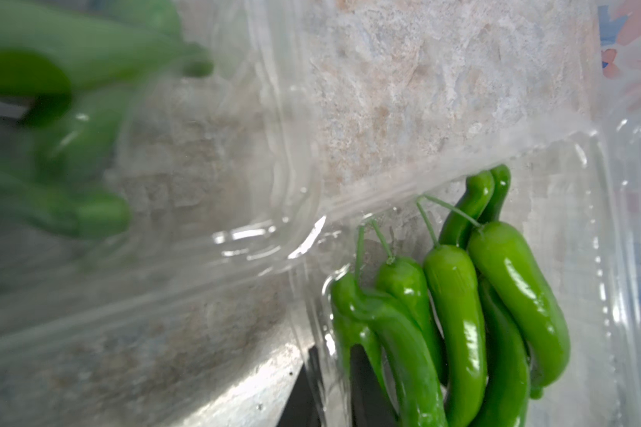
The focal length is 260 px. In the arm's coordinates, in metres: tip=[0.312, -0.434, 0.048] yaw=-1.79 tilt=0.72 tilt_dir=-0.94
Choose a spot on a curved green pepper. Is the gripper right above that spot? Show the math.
Curved green pepper: pixel (500, 252)
Where the gripper would land: (306, 327)
Error right in the picture ≈ 0.069 m
Error up in the picture ≈ 0.033 m
Picture right, in the arm's axes = (cos(yaw), sin(yaw)) = (cos(-1.79), sin(-1.79)) = (-0.217, -0.976)
Picture up, in the arm's axes = (-sin(yaw), cos(yaw)) = (0.976, -0.217)
Move = error right * picture right + error up * picture up = 0.069 * (-0.217, -0.976) + 0.033 * (0.976, -0.217) = (0.017, -0.075) m
Goal = tip + move = (0.312, -0.434) + (0.017, -0.075) = (0.329, -0.509) m
Distance to move = sqrt(0.017^2 + (-0.075)^2) = 0.077 m
Lined up (within 0.02 m)? 0.077 >= 0.02, so no
